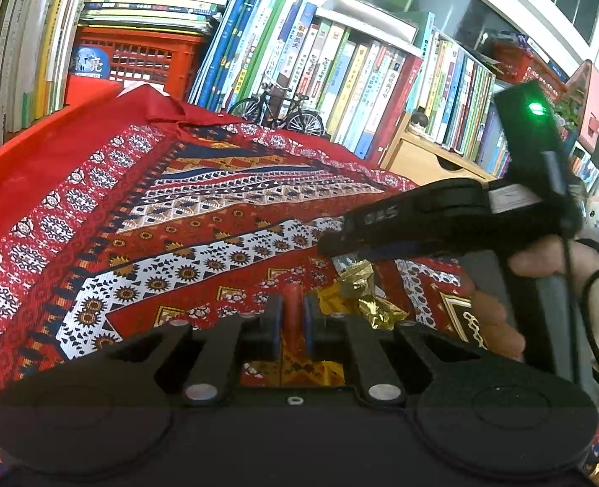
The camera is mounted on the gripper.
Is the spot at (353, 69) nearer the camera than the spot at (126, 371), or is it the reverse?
The spot at (126, 371) is closest.
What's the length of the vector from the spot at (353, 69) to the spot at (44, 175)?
Just about 49.9 cm.
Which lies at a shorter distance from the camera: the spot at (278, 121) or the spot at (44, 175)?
The closer one is the spot at (44, 175).
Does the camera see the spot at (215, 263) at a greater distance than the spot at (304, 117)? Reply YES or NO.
NO
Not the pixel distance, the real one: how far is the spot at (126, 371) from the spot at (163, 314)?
12.5 cm or so.
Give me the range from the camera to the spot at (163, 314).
The depth is 17.8 cm.
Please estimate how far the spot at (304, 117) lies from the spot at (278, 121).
Best guess: 4.6 cm.
